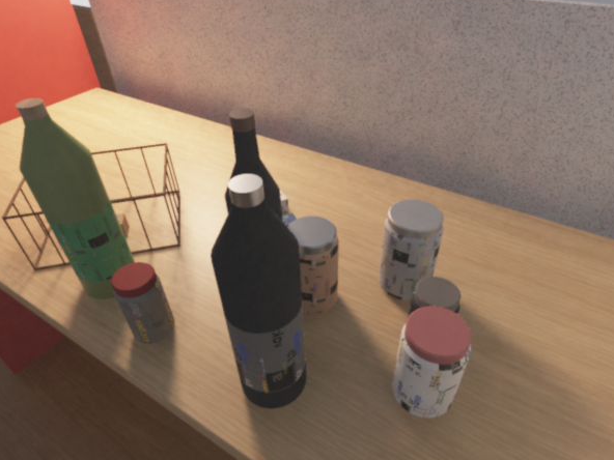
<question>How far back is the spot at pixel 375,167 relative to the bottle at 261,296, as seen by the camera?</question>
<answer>Approx. 667 mm.</answer>
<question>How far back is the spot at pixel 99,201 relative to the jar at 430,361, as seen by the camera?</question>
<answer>Approx. 159 mm.</answer>
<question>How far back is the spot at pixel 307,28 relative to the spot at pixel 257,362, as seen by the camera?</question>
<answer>Approx. 494 mm.</answer>
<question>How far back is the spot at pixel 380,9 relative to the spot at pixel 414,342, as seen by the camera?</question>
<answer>Approx. 400 mm.</answer>
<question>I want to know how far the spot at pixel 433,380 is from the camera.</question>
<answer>Approx. 464 mm.</answer>
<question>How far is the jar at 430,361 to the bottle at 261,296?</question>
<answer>Approx. 195 mm.</answer>
